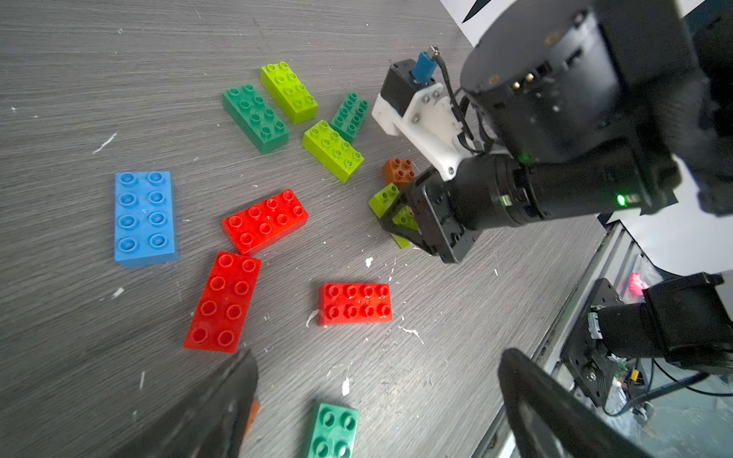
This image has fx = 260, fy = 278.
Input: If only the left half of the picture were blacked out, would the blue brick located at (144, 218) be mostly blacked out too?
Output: yes
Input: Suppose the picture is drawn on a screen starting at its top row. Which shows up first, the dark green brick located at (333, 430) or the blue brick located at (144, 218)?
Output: the blue brick
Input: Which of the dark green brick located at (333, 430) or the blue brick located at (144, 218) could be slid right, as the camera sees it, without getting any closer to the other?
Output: the dark green brick
